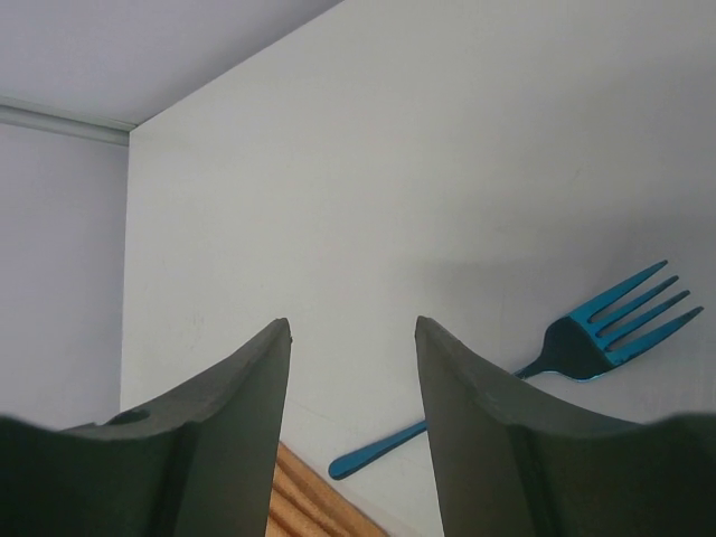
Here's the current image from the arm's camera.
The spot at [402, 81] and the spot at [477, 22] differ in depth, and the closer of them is the spot at [477, 22].
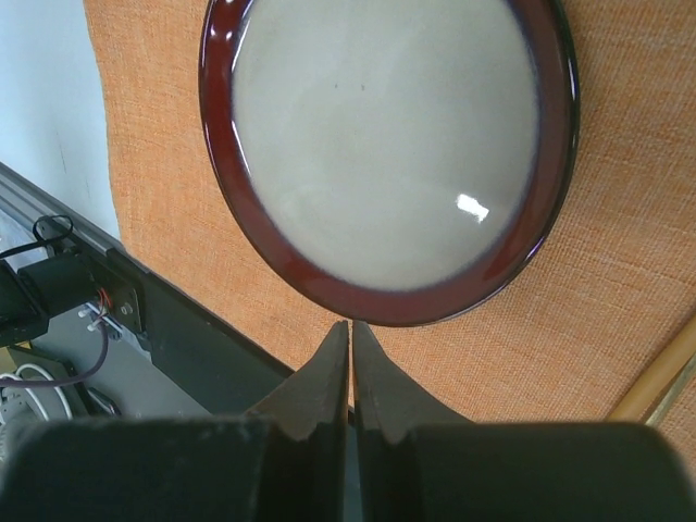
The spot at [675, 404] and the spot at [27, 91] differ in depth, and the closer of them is the spot at [675, 404].
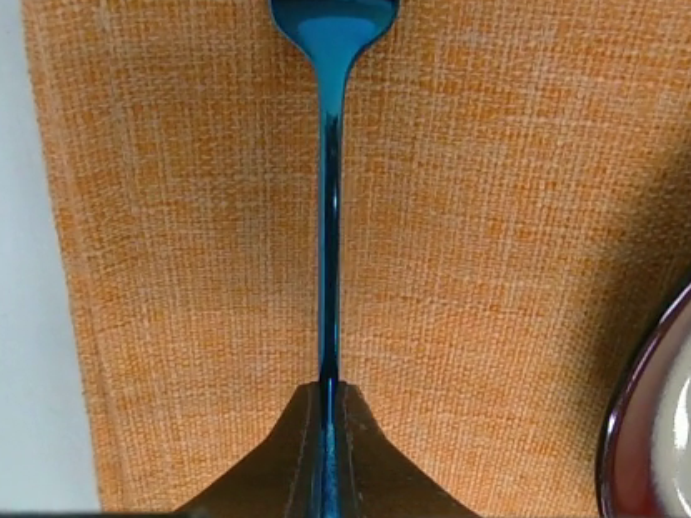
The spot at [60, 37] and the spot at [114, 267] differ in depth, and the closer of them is the spot at [60, 37].
